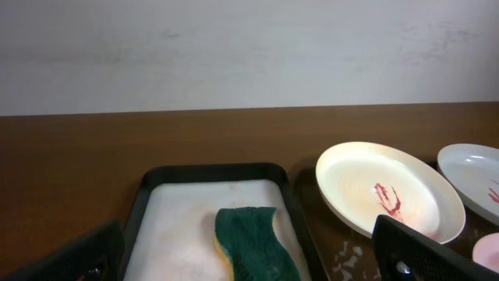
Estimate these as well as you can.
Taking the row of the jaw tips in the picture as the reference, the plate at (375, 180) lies above it.
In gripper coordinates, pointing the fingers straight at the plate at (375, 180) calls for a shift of 190 millimeters to the right and 149 millimeters down.
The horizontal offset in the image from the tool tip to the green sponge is 6 millimeters to the right.
